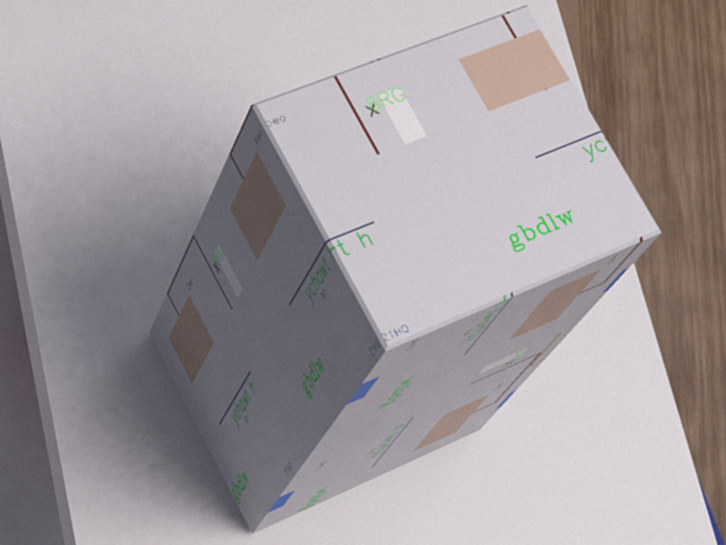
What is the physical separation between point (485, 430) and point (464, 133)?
0.147 m

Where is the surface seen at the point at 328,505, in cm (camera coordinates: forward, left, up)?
(57.8, 0.9, -6.4)

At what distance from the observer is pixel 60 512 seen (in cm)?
57.3

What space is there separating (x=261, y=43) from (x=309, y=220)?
0.183m

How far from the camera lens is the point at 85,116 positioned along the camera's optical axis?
607 millimetres

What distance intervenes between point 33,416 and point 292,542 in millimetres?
181

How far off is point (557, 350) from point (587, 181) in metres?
0.145

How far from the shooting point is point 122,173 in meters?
0.603

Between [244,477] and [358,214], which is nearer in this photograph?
[358,214]

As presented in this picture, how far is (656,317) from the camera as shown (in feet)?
7.425

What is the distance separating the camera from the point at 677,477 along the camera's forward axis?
610mm

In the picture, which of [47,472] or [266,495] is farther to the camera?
[47,472]

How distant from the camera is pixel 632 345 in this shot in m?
0.624

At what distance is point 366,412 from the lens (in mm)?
498

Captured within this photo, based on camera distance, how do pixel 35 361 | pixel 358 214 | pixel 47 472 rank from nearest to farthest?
pixel 358 214 → pixel 35 361 → pixel 47 472

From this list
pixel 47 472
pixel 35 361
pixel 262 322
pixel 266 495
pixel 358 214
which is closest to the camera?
pixel 358 214

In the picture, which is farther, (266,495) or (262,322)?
(266,495)

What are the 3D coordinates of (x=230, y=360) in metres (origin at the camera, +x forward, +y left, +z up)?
(0.535, 0.034, -0.022)

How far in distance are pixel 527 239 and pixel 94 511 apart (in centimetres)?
15.9

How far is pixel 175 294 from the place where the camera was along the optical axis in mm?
554

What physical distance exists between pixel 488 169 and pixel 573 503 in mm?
156

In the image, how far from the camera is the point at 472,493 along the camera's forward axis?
1.939 ft

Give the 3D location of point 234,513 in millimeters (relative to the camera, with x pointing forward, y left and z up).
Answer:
(571, 35, -65)
